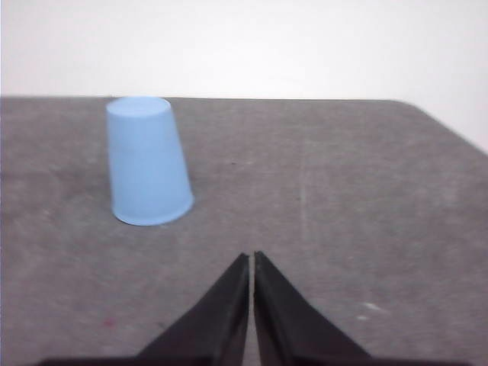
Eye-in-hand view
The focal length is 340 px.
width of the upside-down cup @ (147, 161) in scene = 2.8 in
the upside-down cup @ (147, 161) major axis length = 4.9 in
